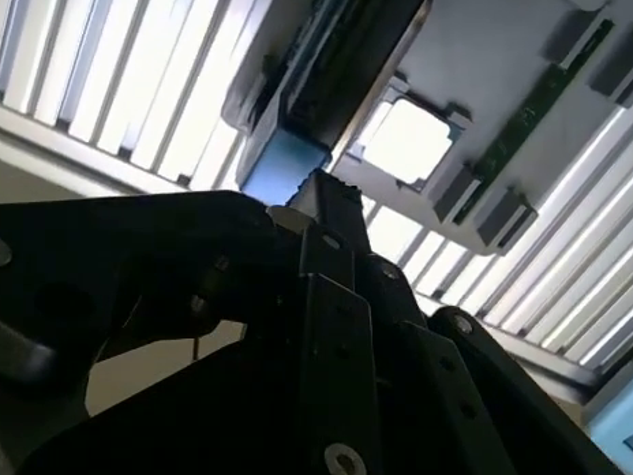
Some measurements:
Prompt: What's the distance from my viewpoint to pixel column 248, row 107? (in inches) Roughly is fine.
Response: About 12 inches

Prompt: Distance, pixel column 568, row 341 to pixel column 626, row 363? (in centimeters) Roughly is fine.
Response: About 6 centimeters

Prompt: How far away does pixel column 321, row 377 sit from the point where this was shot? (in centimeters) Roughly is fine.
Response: About 7 centimeters

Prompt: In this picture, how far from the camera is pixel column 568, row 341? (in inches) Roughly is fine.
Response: About 17 inches

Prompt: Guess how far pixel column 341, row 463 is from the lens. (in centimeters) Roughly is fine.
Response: About 6 centimeters

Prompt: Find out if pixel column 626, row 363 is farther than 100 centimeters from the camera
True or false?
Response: False

